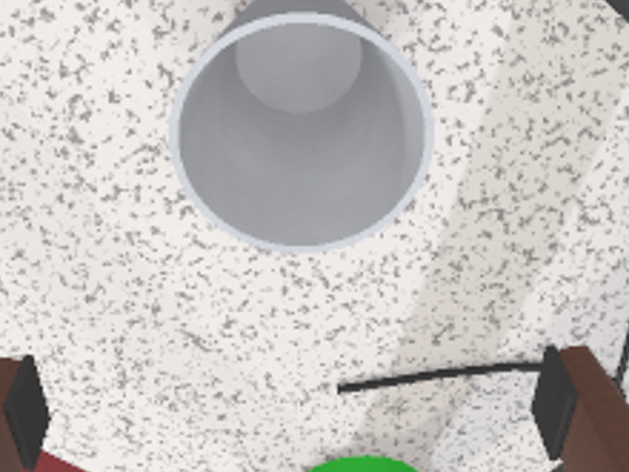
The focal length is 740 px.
### For this image, determine the depth of pixel (227, 153).
10.4 inches.

### ok so pixel (504, 281) and pixel (21, 144), which one is further away from the camera in this shot
Pixel (504, 281).

### Guess how far the cup near (301, 127) is from the lens.
11.8 inches.

### Which is nearer to the camera, would you say: pixel (32, 130) or pixel (444, 278)?
Pixel (32, 130).

### Could you work out the distance between pixel (504, 281) and the cup near (301, 127)?
5.5 inches.

